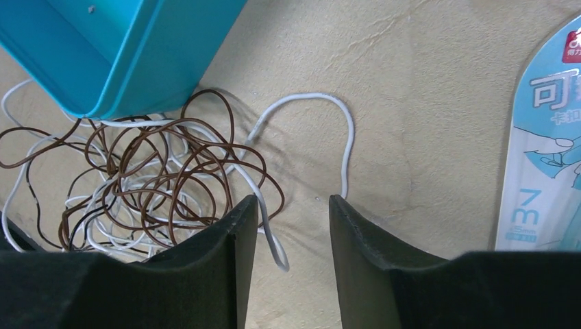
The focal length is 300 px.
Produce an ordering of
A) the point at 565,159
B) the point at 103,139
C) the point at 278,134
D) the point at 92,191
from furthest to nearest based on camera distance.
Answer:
the point at 92,191 > the point at 103,139 > the point at 278,134 > the point at 565,159

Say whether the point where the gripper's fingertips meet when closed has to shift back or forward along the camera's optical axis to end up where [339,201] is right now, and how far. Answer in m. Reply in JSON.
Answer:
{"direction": "back", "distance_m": 0.021}

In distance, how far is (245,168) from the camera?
0.615 ft

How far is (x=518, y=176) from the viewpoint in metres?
0.14

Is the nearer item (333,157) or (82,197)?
(333,157)

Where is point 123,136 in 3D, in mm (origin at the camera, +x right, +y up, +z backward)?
(-124, 24, -212)

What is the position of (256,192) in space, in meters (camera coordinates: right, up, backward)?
(-0.024, -0.014, -0.182)

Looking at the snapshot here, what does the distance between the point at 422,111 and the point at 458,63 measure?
2.5 centimetres

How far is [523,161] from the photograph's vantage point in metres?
0.13

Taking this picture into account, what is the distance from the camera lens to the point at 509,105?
0.430ft

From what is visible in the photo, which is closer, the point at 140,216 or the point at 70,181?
the point at 140,216

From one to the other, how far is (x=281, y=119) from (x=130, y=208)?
140 mm

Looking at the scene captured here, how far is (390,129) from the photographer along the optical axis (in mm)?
151

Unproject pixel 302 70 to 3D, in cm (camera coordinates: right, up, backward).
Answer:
(0.3, 5.3, -15.9)

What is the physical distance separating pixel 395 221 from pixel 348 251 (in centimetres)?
8.3

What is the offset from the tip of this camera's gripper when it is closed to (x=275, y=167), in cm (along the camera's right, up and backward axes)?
(-1.1, 1.6, -3.0)

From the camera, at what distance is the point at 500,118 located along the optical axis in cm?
13.3

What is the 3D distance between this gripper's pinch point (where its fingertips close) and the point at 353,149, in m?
0.04

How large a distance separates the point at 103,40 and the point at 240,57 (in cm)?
10.4

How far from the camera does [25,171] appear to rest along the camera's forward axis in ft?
0.89

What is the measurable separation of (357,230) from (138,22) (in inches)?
4.62

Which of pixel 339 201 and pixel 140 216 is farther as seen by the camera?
pixel 140 216

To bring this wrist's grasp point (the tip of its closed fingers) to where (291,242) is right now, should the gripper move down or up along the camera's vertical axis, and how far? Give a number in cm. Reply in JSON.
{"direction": "down", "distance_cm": 3.1}

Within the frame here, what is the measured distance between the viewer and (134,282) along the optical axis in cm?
4.0

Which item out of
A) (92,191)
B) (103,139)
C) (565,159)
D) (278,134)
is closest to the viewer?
(565,159)

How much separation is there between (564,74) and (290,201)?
0.464 ft

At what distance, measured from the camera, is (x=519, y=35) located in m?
0.12
